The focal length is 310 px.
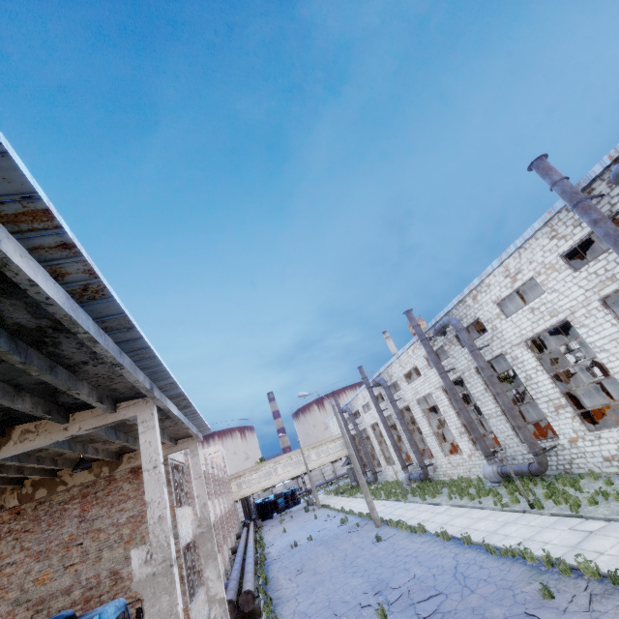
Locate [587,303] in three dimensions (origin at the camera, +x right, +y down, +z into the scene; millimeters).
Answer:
(12613, -285, 14039)

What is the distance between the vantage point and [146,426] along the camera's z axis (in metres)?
7.56

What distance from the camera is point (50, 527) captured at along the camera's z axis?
12.2m

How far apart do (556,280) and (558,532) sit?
10685 mm

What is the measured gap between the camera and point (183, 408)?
9.92 metres

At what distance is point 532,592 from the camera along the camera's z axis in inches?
337

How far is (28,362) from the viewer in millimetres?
4637

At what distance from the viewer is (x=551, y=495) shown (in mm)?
13586

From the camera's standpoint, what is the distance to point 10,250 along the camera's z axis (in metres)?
2.98

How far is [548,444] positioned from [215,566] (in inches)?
711

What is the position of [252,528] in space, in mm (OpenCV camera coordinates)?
(-6656, 25769, 36406)

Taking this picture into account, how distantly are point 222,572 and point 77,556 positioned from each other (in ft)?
43.3

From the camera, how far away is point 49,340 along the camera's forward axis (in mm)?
4770

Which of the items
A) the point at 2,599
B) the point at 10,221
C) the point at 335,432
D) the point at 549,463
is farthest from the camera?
the point at 335,432

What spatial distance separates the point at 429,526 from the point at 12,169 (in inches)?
857

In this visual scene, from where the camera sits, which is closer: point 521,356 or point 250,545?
point 521,356

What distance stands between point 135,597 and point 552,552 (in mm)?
14827

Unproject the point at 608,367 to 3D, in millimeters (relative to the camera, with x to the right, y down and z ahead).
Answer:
(13367, 2570, 13820)

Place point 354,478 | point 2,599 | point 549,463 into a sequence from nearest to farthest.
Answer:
point 2,599 < point 549,463 < point 354,478

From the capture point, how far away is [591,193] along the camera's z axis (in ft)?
42.6

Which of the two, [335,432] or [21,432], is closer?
[21,432]

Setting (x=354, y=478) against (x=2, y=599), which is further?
(x=354, y=478)

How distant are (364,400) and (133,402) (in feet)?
118
